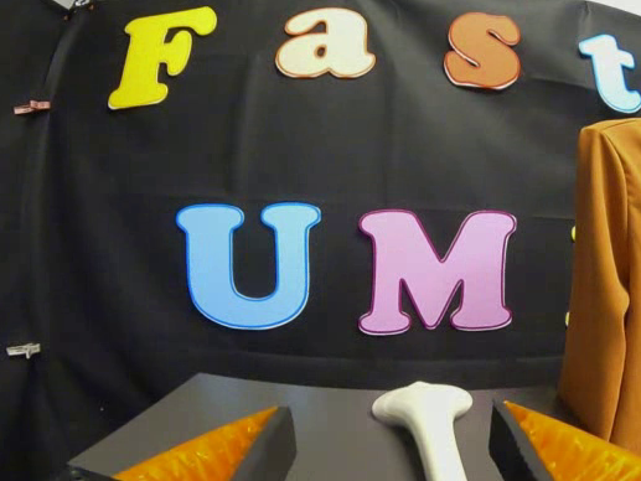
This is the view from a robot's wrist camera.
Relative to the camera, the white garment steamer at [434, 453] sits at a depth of twelve inches.
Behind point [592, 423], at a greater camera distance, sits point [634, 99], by nineteen inches.
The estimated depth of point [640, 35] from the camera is thirty-three inches.
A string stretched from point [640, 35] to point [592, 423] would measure fifty-two inches.
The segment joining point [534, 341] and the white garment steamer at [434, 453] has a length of twenty-seven inches.
